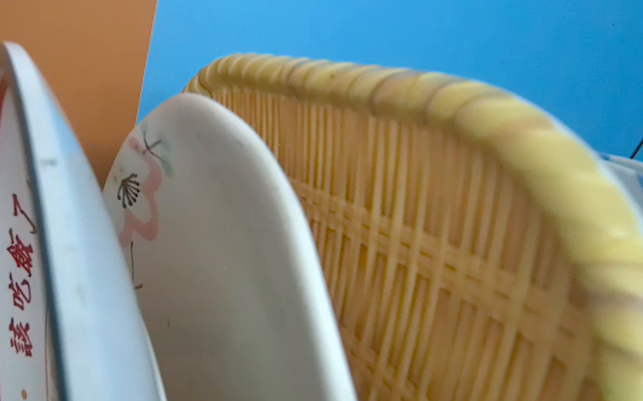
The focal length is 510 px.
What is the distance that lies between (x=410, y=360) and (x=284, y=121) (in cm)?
6.8

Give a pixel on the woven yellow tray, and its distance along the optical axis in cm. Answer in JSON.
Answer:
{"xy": [486, 373], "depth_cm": 10.3}

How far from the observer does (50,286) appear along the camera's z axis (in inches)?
2.25

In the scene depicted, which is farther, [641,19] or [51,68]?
[641,19]

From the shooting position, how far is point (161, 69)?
0.257m

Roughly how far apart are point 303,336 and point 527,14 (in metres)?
0.289

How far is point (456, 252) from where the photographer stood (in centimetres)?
11.0

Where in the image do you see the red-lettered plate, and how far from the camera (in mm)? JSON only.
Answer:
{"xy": [26, 333], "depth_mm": 150}

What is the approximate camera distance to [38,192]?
0.063 m

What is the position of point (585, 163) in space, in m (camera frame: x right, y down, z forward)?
(0.038, -0.005, 0.094)

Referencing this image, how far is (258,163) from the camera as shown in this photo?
0.324 ft

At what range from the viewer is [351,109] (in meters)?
0.129

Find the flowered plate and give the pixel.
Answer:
(246,333)

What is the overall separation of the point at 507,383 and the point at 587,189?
0.033 meters

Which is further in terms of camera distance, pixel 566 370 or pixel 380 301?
pixel 380 301

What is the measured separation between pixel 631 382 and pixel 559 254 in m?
0.019

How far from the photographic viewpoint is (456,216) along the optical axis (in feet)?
0.360

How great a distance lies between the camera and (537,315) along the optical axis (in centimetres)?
9.6

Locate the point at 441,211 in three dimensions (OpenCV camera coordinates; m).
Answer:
(0.022, 0.002, 0.112)

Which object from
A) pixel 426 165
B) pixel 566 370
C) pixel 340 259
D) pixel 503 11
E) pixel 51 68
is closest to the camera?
pixel 566 370
